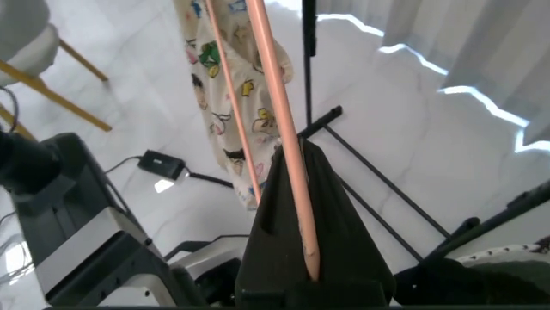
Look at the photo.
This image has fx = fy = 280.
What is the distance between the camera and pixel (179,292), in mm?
Maybe 406 mm.
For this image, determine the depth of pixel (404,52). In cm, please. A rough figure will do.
147 cm or so.
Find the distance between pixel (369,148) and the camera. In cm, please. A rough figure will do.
It's 124 cm away.
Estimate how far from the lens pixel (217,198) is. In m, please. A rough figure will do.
The depth is 1.20 m.
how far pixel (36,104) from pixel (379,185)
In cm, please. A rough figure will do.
It's about 201 cm.
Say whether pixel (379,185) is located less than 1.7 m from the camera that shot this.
yes
